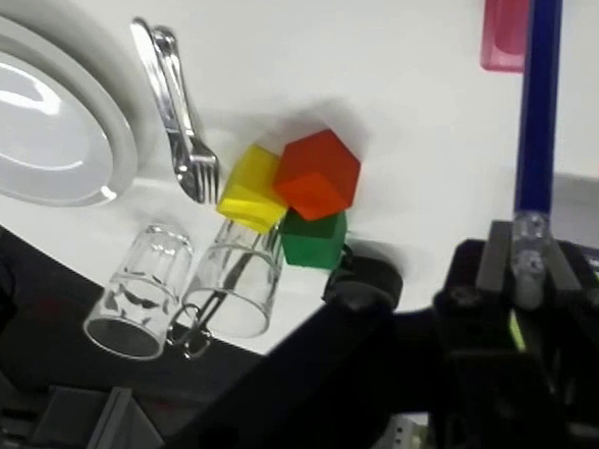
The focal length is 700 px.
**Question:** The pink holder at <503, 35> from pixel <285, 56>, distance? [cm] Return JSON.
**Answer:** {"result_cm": 16.9}

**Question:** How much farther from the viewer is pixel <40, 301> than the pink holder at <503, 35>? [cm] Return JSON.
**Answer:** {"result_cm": 225.9}

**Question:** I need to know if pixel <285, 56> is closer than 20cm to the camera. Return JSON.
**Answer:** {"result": false}

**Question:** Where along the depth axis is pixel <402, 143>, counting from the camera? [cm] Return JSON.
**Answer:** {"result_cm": 56.8}

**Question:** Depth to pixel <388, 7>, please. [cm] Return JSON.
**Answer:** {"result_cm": 47.1}

